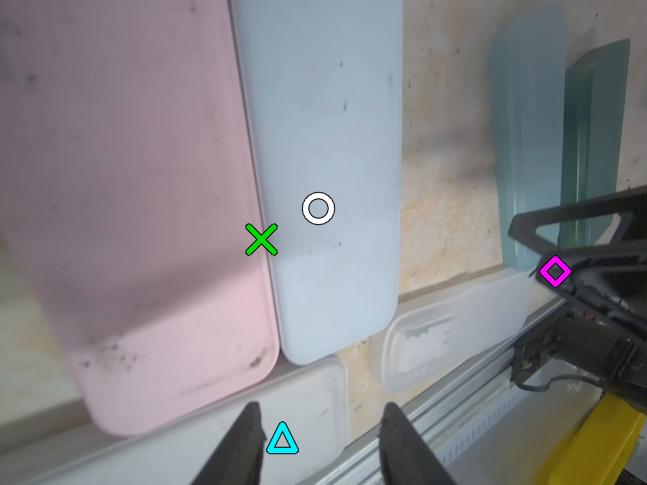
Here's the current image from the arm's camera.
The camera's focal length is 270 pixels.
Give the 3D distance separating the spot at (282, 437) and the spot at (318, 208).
13.4cm

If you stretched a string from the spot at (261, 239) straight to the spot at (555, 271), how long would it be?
13.6cm

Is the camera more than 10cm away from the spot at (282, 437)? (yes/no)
Yes

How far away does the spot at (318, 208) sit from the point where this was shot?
14.1cm

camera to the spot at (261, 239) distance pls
12.9cm

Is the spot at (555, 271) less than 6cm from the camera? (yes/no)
No

